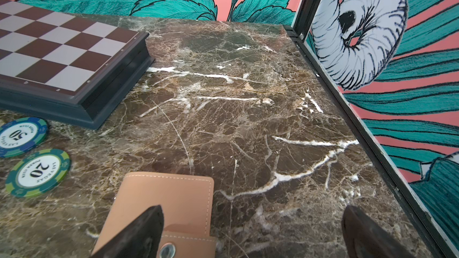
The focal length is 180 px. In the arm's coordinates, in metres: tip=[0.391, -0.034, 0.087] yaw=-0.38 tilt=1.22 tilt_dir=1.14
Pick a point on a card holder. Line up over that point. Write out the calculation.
Card holder: pixel (184, 193)
Where the gripper would land: (235, 245)
Error right in the image ~ -0.046 m
Error up in the image ~ 0.030 m
Image right, in the arm's axes = (cos(yaw), sin(yaw)) = (cos(-0.38), sin(-0.38)) = (0.929, -0.371)
Image up, in the arm's axes = (-sin(yaw), cos(yaw)) = (0.371, 0.929)
Move = error right * image right + error up * image up = -0.046 * (0.929, -0.371) + 0.030 * (0.371, 0.929) = (-0.032, 0.045) m
Goal = tip + move = (0.391, -0.034) + (-0.032, 0.045) = (0.359, 0.011) m
Distance to move = sqrt((-0.032)**2 + 0.045**2) = 0.055 m
Lined up already (within 0.02 m)? 0.055 >= 0.02, so no
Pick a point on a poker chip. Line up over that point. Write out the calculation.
Poker chip: pixel (38, 173)
Where the gripper would land: (235, 245)
Error right in the image ~ -0.170 m
Error up in the image ~ 0.044 m
Image right, in the arm's axes = (cos(yaw), sin(yaw)) = (cos(-0.38), sin(-0.38)) = (0.929, -0.371)
Image up, in the arm's axes = (-sin(yaw), cos(yaw)) = (0.371, 0.929)
Move = error right * image right + error up * image up = -0.170 * (0.929, -0.371) + 0.044 * (0.371, 0.929) = (-0.142, 0.104) m
Goal = tip + move = (0.391, -0.034) + (-0.142, 0.104) = (0.249, 0.070) m
Distance to move = sqrt((-0.142)**2 + 0.104**2) = 0.176 m
Lined up already (within 0.02 m)? 0.176 >= 0.02, so no
